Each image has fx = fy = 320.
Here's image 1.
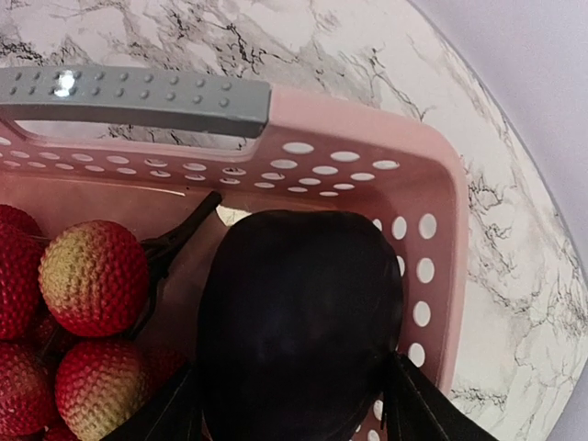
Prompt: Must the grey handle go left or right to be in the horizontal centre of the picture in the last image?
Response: right

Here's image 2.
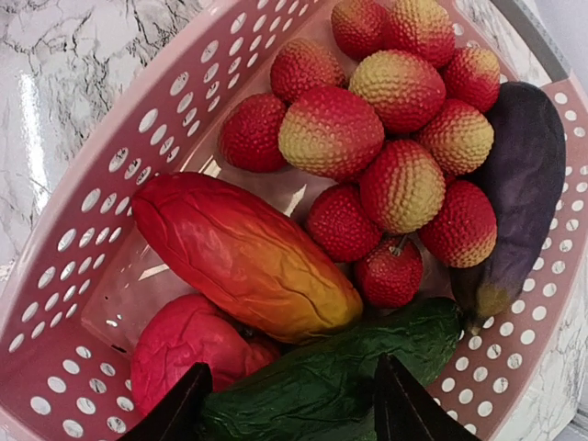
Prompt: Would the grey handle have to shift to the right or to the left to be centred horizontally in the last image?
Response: left

